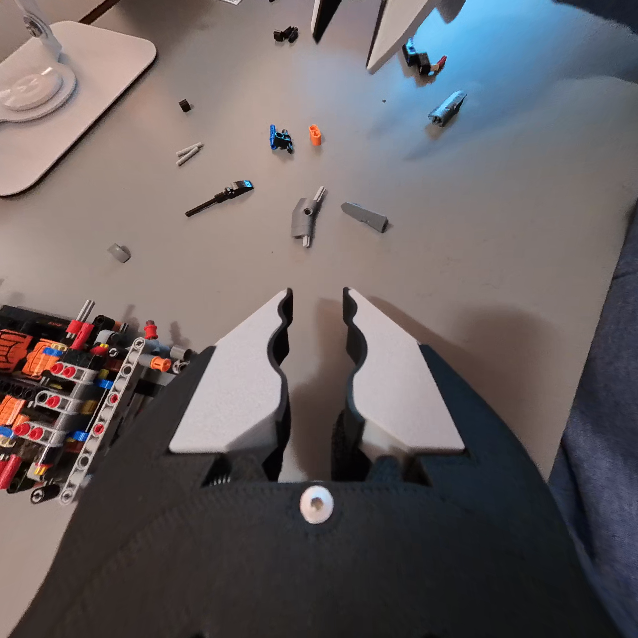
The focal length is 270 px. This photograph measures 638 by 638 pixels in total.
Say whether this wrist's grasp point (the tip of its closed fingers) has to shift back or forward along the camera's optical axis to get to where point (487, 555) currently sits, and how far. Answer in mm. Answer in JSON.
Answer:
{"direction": "back", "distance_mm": 109}

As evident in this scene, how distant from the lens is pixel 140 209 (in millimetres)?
223

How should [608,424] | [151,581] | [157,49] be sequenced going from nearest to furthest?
[151,581], [608,424], [157,49]

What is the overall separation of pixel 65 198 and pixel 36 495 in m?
0.231

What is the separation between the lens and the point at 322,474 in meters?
0.153

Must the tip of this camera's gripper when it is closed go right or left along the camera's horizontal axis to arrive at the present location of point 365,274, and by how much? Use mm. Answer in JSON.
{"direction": "right", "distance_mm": 33}

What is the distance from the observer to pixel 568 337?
16.6 centimetres

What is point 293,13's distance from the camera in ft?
0.967

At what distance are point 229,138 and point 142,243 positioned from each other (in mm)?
123

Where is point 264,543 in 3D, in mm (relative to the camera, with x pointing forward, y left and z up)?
(44, 9, -37)

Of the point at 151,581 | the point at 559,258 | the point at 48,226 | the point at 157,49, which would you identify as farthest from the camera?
the point at 157,49

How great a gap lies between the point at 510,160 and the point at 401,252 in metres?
0.121

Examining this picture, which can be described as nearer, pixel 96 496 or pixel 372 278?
pixel 96 496

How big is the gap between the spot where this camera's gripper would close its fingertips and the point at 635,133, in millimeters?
286

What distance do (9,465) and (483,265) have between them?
295mm

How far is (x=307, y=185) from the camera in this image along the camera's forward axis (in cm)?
21.9

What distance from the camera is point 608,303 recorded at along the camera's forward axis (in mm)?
168

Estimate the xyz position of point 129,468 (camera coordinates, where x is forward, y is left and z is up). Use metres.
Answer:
(0.058, 0.041, -0.033)

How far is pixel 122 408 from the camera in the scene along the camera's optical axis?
150 millimetres

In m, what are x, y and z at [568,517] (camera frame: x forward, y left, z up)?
(0.145, -0.135, -0.108)

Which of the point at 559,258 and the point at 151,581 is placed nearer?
the point at 151,581

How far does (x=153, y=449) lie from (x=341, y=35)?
39.4 cm

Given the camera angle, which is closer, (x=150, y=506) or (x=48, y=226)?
(x=150, y=506)

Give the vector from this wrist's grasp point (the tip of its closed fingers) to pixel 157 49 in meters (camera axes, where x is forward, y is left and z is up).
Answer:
(0.141, 0.177, 0.279)

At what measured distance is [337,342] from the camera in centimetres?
17.6

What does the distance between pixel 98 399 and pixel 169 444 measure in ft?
0.420

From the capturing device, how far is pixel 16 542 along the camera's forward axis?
153 mm
